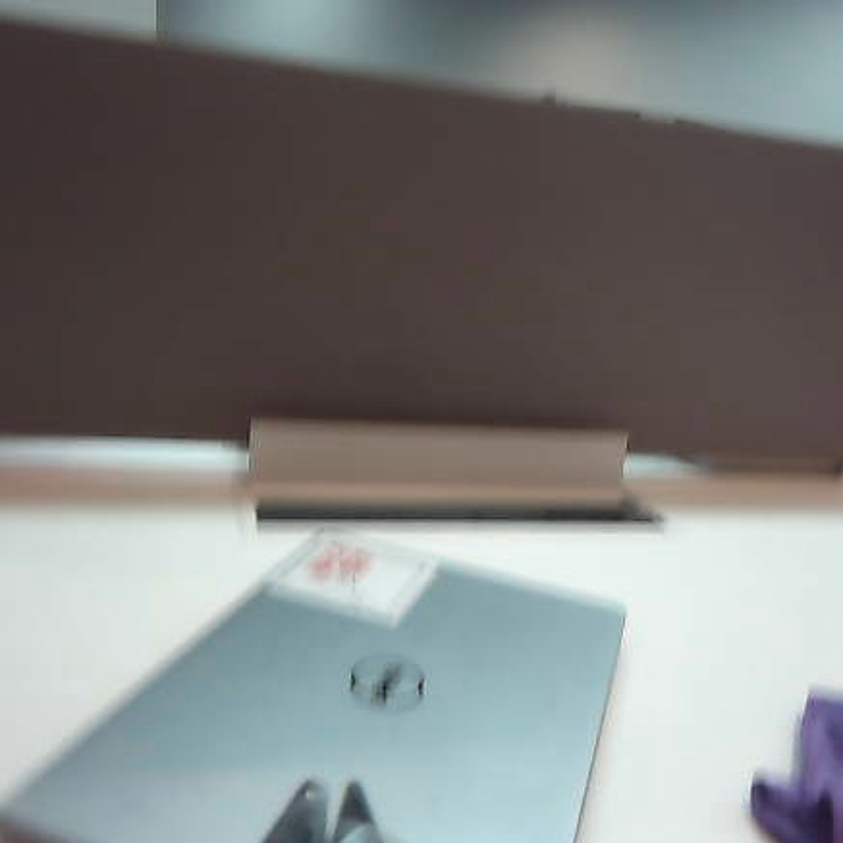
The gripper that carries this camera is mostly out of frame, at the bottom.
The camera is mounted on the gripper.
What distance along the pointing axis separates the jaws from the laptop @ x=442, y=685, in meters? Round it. 0.30
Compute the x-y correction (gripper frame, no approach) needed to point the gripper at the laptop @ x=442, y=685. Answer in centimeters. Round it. right 2, down 26
